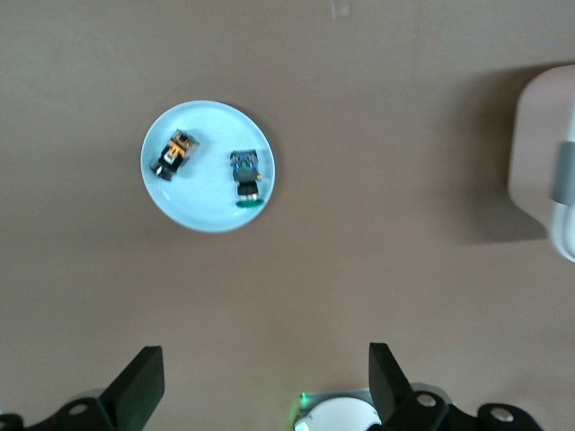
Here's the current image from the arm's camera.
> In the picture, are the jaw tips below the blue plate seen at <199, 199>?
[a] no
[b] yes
b
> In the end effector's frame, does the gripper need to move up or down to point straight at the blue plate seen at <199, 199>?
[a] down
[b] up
b
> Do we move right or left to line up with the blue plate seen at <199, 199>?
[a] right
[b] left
b
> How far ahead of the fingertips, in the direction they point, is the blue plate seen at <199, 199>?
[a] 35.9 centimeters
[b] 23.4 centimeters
a
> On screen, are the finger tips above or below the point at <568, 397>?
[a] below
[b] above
b
